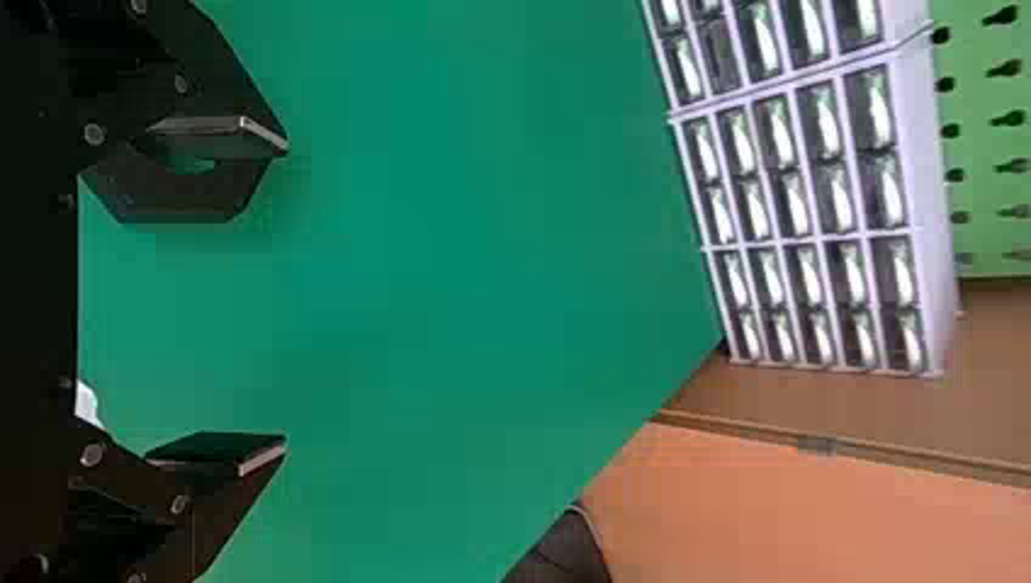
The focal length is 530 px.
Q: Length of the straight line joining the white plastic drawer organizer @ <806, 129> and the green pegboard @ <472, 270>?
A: 0.362 m.
